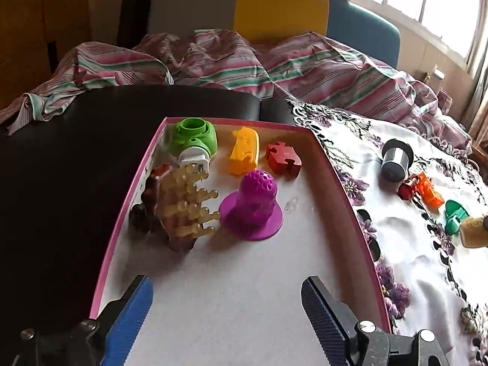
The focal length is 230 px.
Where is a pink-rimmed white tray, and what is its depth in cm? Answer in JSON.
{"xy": [227, 358], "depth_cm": 12.9}
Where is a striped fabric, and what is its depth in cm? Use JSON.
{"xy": [315, 69], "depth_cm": 55.6}
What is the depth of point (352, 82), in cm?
51.7
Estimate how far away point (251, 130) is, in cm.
25.4
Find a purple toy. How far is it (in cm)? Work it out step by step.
Location: (250, 212)
Endpoints: (234, 234), (276, 185)
Span in pixels = √((276 − 234)² + (234 − 185)²) = 65 px
True span ≈ 5.3 cm
Depth = focal length × true span / span in pixels = 230 × 5.3 / 65 = 18.8 cm
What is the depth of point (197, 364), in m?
0.125
